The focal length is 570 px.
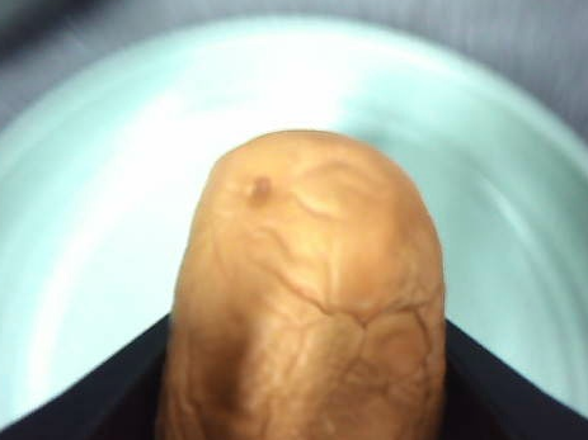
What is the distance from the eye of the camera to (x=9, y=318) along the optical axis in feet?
0.557

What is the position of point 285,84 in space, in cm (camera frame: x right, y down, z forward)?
(-0.3, -4.0, 16.7)

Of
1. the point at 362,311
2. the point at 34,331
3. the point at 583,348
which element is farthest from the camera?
the point at 34,331

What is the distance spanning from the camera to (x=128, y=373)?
3.78 inches

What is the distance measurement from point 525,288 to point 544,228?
1.7 centimetres

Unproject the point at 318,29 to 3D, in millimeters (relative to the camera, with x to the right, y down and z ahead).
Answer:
(7, -52, 155)

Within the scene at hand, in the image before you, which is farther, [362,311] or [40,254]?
[40,254]

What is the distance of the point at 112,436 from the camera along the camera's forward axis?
8.3 centimetres

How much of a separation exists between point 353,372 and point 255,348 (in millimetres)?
15

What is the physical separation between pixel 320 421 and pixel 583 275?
3.69 inches

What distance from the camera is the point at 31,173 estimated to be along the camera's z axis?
0.552 ft

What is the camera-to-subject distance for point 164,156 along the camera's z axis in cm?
17.4

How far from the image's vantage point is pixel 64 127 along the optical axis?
0.167 meters

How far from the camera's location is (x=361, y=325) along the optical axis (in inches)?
3.59

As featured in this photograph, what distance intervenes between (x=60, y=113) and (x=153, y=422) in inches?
4.03

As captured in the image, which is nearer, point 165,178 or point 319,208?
point 319,208

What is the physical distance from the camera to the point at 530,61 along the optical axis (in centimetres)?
17.0
